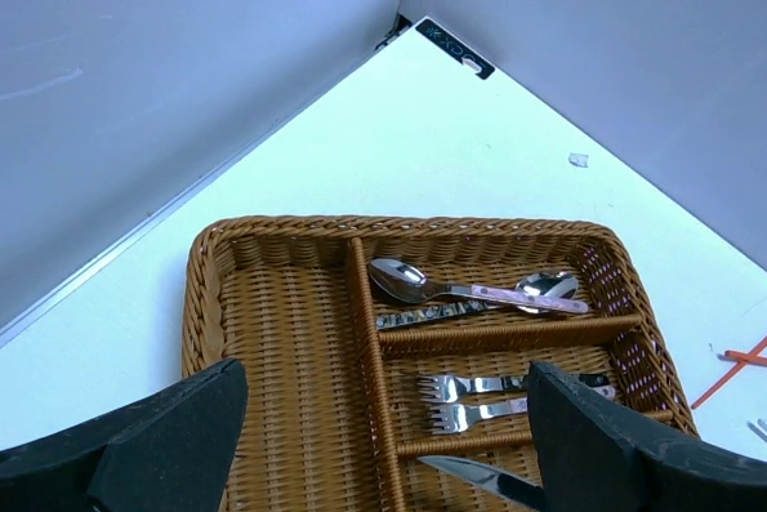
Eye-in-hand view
(1) Please say whether the pale pink patterned handle at pixel (x=496, y=295) lies to the right of the robot's hand.
Solution: yes
(2) What's the sideways correction so the jaws line up with the knife? [m]
Solution: 0.060 to the right
(3) how far ahead of the gripper tips is the pale pink patterned handle at pixel (x=496, y=295) along its axis
[m]
Solution: 0.223
(4) How far is the knife from me, looking through this camera? [m]
Solution: 0.362
